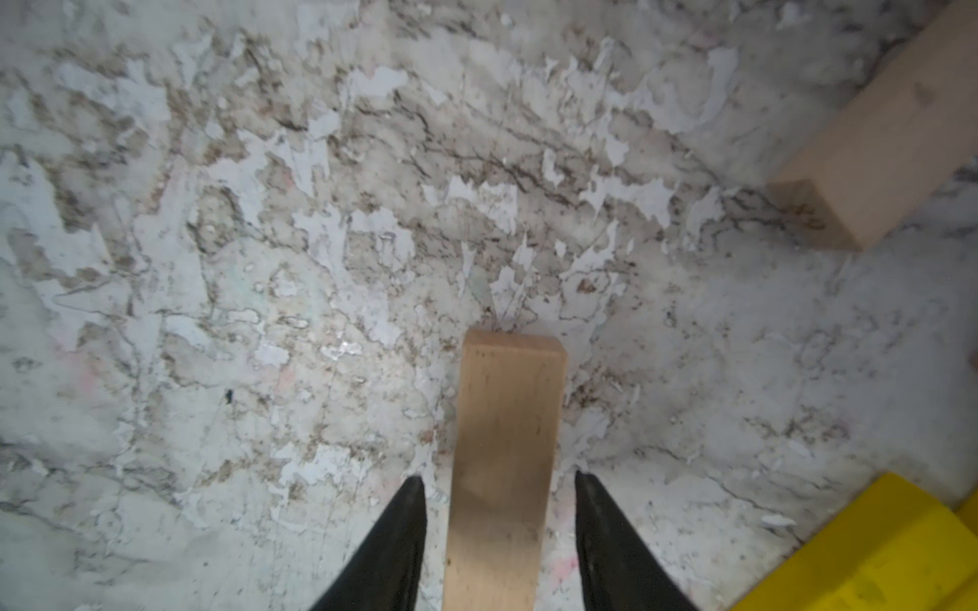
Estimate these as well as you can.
Please tell me the depth of the yellow block @ <891, 556> as seen from the camera.
Options: 0.10 meters | 0.07 meters
0.10 meters
Gripper needs to face the yellow block @ <891, 556>. What's the shift across and up/down?
Options: 0.12 meters right, 0.02 meters down | 0.12 meters left, 0.02 meters up | 0.12 meters right, 0.02 meters up | 0.12 meters left, 0.02 meters down
0.12 meters right, 0.02 meters down
